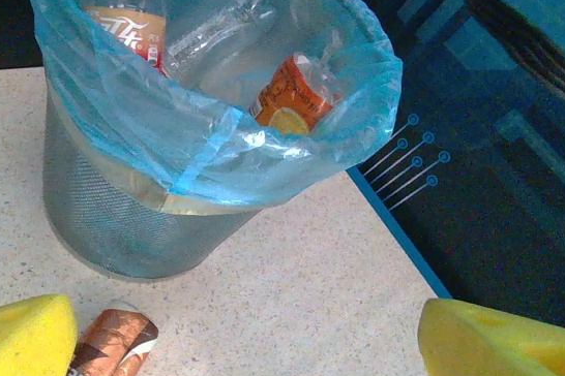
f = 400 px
Q1. Which way, left or right, would I slide the gripper in a photo edit to move it away from the tall orange-labelled bottle @ (121, 27)?
A1. right

Q2. Swiping on a touchscreen showing this image from the tall orange-labelled bottle @ (121, 27) straight over to the crushed bottle @ (292, 99), would the swipe go left or right?
A2. right

